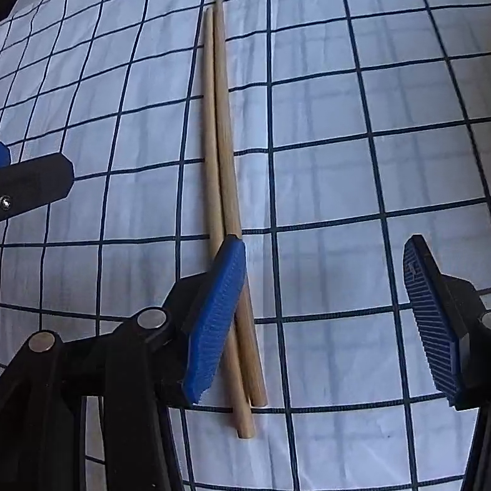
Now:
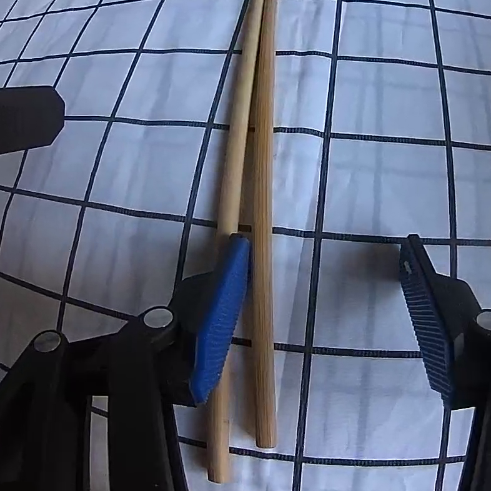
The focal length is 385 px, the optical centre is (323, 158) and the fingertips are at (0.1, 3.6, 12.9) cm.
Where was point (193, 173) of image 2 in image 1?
[175, 202]
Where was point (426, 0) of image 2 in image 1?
[343, 11]
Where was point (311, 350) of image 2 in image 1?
[282, 320]
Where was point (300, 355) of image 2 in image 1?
[274, 326]
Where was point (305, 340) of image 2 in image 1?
[275, 312]
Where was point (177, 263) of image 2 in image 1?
[176, 272]
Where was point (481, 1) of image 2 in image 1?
out of view
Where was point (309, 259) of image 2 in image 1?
[270, 250]
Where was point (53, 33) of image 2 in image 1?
[48, 111]
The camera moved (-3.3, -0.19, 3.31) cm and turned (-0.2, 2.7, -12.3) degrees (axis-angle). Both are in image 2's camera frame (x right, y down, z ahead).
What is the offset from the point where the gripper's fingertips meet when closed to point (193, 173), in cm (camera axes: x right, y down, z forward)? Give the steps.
Same point in image 1: (175, 202)
Lens distortion: too large to triangulate
Estimated depth ≈ 13.8 cm
Right of the camera ≈ -4.9 cm
Down from the camera ≈ 0.6 cm
Offset = (right, down, depth) − fingertips = (-4.9, 0.6, 13.8) − (0.1, 3.6, 12.9) = (-5.0, -3.0, 0.9) cm
Would the fingertips close on that exact spot? no
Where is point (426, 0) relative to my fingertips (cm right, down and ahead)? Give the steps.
Same point in image 1: (343, 11)
Lens distortion: too large to triangulate
Estimated depth ≈ 18.0 cm
Right of the camera ≈ 5.3 cm
Down from the camera ≈ -8.1 cm
Offset = (right, down, depth) − fingertips = (5.3, -8.1, 18.0) − (0.1, 3.6, 12.9) = (5.2, -11.7, 5.1) cm
Would the fingertips close on that exact spot? no
